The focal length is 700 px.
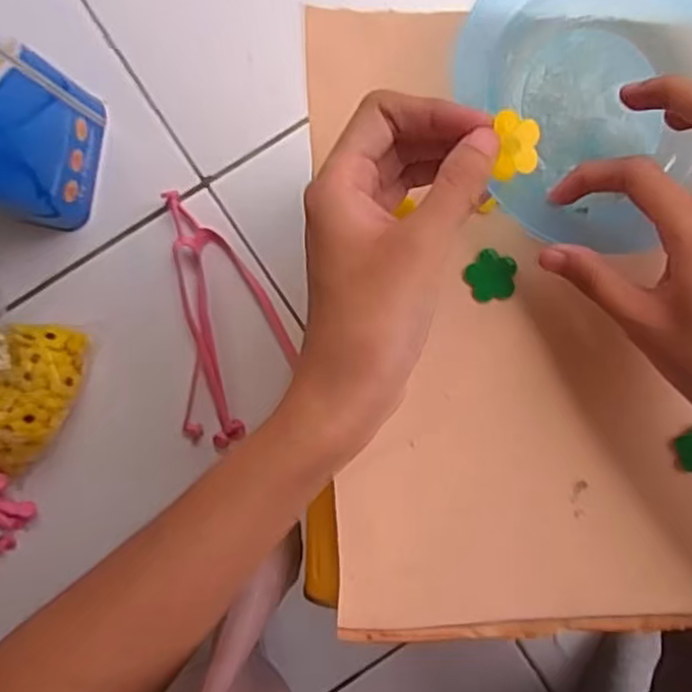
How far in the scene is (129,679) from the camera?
10.23 inches

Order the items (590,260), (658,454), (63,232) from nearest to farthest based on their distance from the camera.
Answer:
1. (590,260)
2. (658,454)
3. (63,232)

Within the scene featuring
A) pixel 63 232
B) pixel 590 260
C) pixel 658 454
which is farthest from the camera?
pixel 63 232

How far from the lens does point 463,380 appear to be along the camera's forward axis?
321 millimetres

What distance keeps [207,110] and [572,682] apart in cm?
55.4

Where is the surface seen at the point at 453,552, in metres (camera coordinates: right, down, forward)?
(0.052, 0.097, 0.320)

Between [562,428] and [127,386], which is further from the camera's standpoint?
[127,386]

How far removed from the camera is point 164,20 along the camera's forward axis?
1.916 feet

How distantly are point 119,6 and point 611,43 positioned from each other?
1.349 feet

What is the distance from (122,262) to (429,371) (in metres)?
0.338

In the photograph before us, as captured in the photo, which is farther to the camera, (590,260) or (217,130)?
(217,130)

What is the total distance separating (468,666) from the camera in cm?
56.4

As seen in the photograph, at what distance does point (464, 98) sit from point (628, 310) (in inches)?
4.34

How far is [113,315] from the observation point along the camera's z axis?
0.581 metres

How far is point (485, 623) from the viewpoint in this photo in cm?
31.8

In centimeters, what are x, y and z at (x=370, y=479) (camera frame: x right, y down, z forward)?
(1.3, 6.2, 32.2)

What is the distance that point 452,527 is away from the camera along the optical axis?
1.049ft

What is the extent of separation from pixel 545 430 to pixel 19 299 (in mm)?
425

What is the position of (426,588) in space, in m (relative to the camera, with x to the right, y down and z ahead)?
(0.039, 0.114, 0.319)

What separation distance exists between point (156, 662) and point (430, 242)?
7.19 inches

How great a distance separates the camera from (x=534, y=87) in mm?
300

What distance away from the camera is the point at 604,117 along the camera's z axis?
1.007 ft

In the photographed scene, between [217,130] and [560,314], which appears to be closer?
[560,314]
